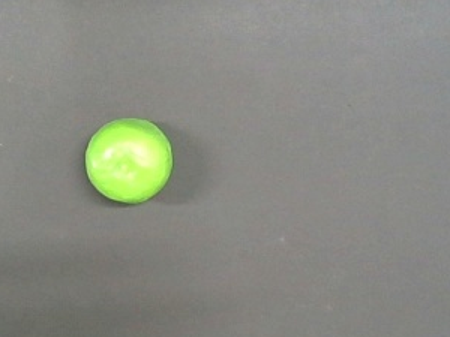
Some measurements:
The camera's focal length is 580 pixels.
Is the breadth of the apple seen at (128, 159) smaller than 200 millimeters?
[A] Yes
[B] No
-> [A] Yes
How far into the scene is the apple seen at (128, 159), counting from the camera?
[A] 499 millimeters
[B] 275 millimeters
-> [A] 499 millimeters
